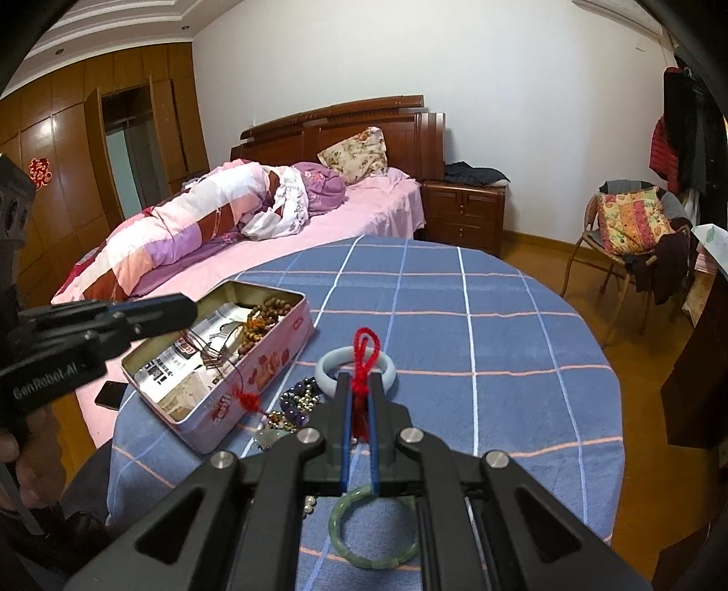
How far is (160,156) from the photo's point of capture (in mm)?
2006

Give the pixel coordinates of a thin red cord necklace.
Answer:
(214, 359)

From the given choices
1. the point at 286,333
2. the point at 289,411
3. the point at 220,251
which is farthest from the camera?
the point at 220,251

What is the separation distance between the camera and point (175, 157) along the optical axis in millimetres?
2180

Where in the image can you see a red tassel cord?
[362,359]

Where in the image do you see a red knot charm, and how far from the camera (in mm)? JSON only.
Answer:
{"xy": [246, 403], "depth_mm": 234}

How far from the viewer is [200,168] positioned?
256.9cm

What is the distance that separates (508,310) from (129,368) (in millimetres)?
459

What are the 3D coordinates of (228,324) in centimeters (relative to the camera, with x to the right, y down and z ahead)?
(-16.9, 1.8, 34.9)

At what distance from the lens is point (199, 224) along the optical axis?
0.889 meters

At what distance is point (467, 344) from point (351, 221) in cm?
94.0

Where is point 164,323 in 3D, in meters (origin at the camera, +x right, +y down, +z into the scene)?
(-0.097, 0.006, 0.119)

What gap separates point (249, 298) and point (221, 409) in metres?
0.191

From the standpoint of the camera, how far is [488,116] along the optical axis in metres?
1.372

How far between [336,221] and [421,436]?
3.717 feet

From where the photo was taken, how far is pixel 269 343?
263 mm

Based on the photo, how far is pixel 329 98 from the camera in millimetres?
1742

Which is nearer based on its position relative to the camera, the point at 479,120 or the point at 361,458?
the point at 361,458

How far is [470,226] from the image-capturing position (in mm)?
1546

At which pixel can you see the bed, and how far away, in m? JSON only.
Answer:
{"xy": [364, 214], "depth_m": 1.167}

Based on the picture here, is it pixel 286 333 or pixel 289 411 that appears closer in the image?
pixel 289 411
